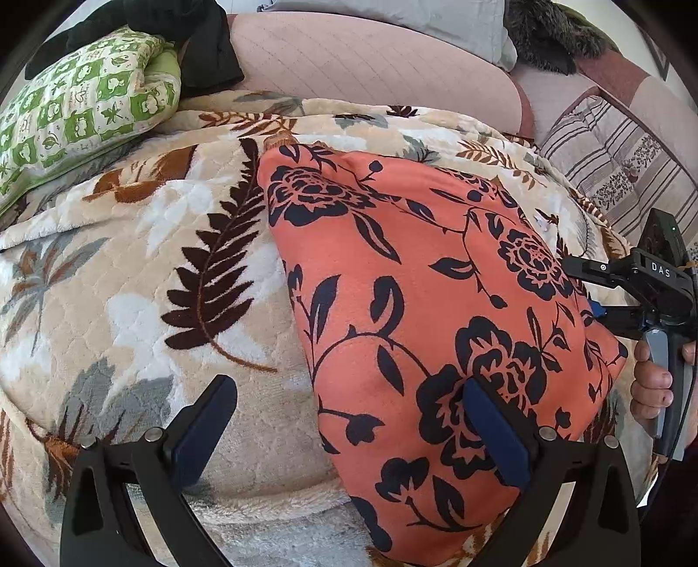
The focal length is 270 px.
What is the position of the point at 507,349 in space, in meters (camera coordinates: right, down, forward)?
(0.079, 0.024, 0.115)

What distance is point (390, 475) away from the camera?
8.5 centimetres

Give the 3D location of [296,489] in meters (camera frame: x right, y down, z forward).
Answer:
(-0.025, 0.092, 0.105)

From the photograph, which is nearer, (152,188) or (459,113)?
(152,188)

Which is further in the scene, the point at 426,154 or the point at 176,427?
the point at 426,154

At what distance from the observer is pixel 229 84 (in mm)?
264

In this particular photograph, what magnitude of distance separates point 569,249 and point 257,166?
0.410m

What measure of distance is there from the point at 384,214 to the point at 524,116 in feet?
2.048

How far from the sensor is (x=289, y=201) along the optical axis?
0.467ft

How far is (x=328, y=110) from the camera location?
336mm

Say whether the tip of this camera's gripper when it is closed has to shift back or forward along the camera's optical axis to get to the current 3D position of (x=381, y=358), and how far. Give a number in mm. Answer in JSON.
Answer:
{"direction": "back", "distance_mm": 27}

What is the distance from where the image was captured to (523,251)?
0.542ft

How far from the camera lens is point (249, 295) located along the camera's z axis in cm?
15.9

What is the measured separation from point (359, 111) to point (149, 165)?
0.317 m

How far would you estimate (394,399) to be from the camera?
9.7 centimetres

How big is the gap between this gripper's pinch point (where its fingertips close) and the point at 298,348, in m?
0.033

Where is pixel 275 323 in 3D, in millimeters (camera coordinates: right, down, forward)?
(-42, 14, 152)

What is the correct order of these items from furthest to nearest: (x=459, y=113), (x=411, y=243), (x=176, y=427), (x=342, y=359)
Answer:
(x=459, y=113)
(x=411, y=243)
(x=342, y=359)
(x=176, y=427)

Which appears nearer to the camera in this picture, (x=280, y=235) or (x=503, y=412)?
(x=503, y=412)

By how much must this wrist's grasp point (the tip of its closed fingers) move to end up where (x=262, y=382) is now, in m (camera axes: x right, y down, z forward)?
(-0.045, 0.009, 0.002)

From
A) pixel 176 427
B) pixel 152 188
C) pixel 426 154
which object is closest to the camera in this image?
pixel 176 427

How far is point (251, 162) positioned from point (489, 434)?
27.4cm

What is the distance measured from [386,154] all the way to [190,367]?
28.3cm

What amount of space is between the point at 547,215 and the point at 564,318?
0.880ft

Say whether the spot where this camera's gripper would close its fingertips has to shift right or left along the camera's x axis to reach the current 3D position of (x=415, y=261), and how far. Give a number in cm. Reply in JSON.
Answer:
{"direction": "right", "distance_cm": 3.4}

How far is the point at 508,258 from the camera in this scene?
159 millimetres

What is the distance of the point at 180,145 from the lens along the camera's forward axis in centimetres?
23.8
